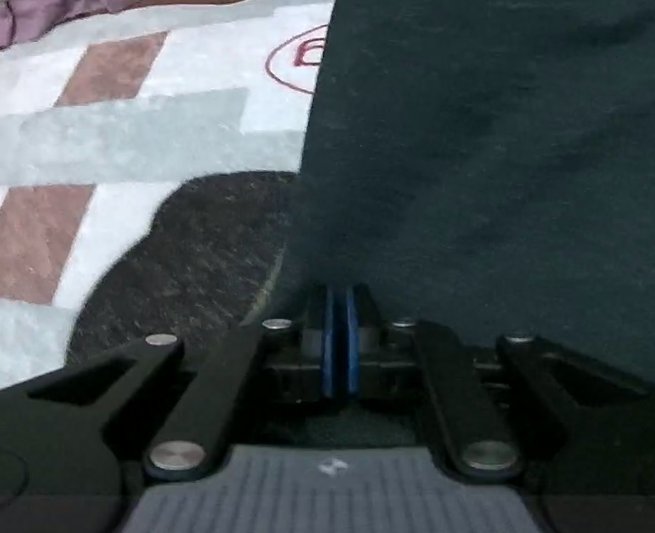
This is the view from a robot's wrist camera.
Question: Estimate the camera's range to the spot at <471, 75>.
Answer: 16.5 centimetres

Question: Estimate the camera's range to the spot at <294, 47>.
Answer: 28.6 centimetres

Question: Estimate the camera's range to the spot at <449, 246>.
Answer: 15.6 centimetres

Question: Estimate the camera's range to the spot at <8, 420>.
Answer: 6.8 centimetres

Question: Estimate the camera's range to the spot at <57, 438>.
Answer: 6.6 centimetres

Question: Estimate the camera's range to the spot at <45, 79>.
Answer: 32.2 centimetres

